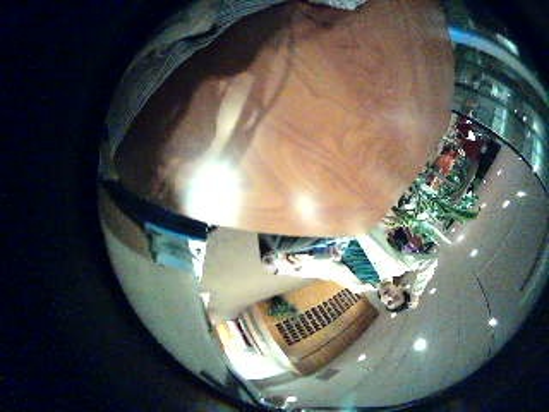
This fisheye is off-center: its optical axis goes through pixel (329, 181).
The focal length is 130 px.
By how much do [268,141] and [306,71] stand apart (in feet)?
0.213

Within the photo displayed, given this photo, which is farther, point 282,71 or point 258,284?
point 258,284

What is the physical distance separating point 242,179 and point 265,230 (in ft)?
0.282

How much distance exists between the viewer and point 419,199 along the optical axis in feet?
2.292

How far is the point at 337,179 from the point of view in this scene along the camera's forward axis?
0.177 metres

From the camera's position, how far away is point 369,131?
159mm

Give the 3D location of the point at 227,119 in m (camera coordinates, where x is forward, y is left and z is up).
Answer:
(0.070, 0.072, 0.044)

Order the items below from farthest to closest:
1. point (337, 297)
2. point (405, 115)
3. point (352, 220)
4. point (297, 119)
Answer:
point (337, 297)
point (352, 220)
point (405, 115)
point (297, 119)

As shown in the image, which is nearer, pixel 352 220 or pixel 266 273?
pixel 352 220

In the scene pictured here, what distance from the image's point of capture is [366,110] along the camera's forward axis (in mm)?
136

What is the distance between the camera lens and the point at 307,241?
60.5 centimetres

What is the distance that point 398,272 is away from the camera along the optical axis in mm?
691

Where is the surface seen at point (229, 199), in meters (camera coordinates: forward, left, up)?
(0.103, 0.096, -0.018)

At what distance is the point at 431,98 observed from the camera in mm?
205

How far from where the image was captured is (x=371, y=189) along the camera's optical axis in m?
0.259

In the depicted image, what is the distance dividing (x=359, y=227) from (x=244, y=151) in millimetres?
351

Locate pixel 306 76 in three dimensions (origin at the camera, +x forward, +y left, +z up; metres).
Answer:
(0.083, 0.018, 0.083)

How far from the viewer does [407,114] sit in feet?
0.606

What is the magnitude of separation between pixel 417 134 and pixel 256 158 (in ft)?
1.046

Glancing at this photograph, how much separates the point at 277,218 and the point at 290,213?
0.019 metres

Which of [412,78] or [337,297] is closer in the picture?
[412,78]

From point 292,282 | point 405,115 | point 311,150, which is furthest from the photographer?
point 292,282

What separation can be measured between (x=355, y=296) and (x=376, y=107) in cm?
571.5
